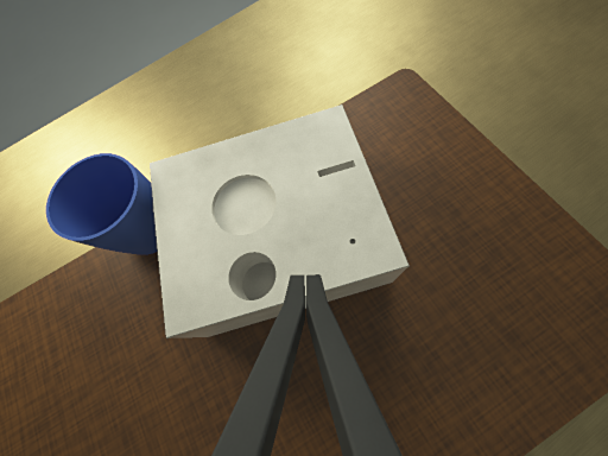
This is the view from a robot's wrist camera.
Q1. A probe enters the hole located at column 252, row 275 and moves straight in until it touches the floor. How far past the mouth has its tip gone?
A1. 3.3 centimeters

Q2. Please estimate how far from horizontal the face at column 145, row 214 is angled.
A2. 86°

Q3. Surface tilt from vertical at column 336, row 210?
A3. 90°

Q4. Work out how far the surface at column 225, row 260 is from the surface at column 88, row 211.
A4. 16.2 centimeters

